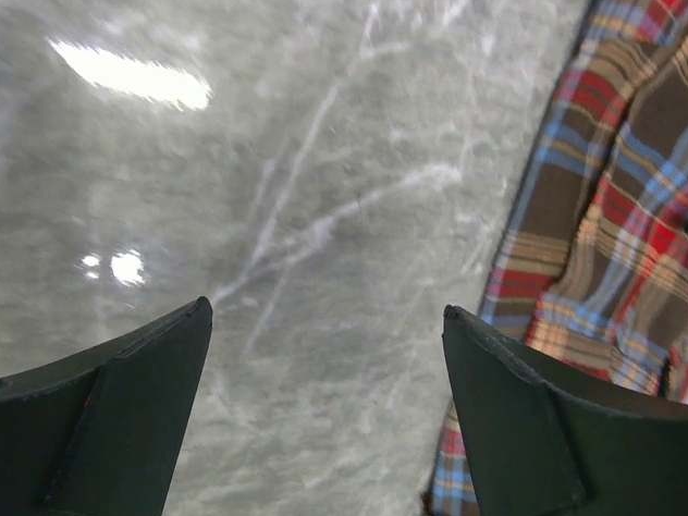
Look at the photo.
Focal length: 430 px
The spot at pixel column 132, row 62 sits 18.8 cm from the camera.
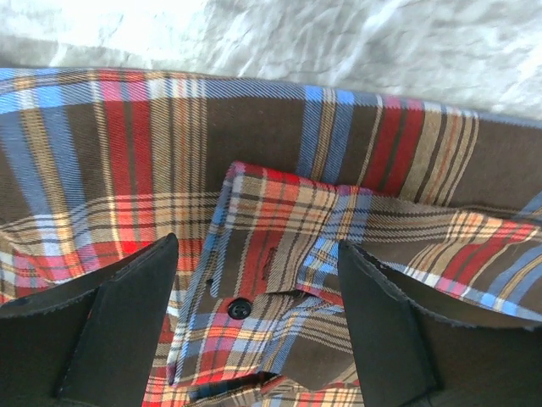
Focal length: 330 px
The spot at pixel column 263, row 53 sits 13.9 cm from the camera.
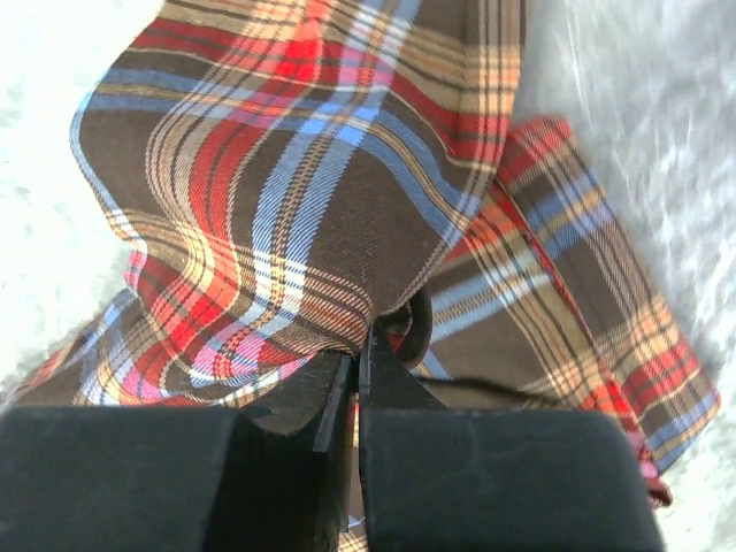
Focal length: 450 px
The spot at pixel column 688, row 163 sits 18.7 cm from the camera.
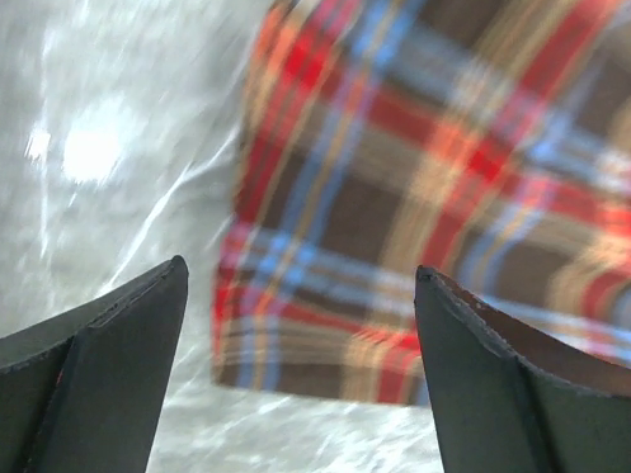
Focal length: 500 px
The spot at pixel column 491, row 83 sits 23.8 cm from the camera.
